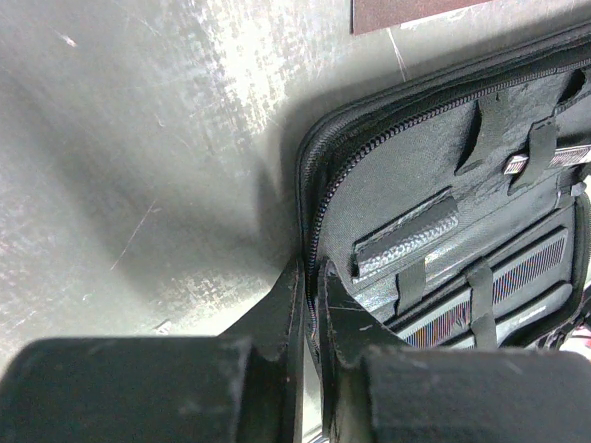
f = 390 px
> What's the length of the vector from the surface at [162, 402] to the surface at [71, 424]?
0.7 cm
> What's the length of the vector from the surface at [474, 135] to the surface at [572, 183]?
13.2 cm
> What's the length of the vector from the surface at [370, 133] to the surface at [246, 169]?
3.8 cm
